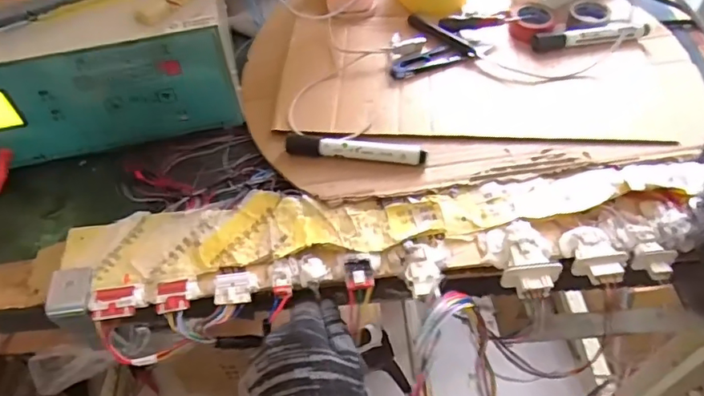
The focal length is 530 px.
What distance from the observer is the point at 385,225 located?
0.46m

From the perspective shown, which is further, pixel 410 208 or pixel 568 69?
pixel 568 69

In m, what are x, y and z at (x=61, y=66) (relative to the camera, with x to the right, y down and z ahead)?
(-0.250, -0.113, 0.459)

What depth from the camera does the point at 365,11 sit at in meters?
0.64

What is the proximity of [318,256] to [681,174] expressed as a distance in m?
0.33

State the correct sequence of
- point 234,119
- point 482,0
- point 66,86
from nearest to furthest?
point 66,86 → point 234,119 → point 482,0

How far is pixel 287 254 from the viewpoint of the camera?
0.44m

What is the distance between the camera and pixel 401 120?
526 mm

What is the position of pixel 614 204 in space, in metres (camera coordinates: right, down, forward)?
(0.227, 0.005, 0.461)

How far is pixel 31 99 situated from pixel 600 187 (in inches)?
19.92

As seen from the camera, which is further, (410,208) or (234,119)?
(234,119)

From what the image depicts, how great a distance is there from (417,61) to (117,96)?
12.10 inches

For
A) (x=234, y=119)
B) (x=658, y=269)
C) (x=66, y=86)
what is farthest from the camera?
(x=234, y=119)

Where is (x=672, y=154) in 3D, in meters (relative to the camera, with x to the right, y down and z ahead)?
(0.298, -0.041, 0.496)

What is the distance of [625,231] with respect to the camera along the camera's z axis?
1.441 ft

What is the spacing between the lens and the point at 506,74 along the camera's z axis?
1.852ft

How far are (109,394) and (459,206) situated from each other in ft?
2.55

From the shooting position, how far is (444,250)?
44.4 centimetres

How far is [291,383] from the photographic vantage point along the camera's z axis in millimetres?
373

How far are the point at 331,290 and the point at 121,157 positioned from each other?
0.27 meters

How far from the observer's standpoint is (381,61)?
1.911 ft

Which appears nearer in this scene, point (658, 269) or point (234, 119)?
point (658, 269)

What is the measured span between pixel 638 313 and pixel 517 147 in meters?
0.26
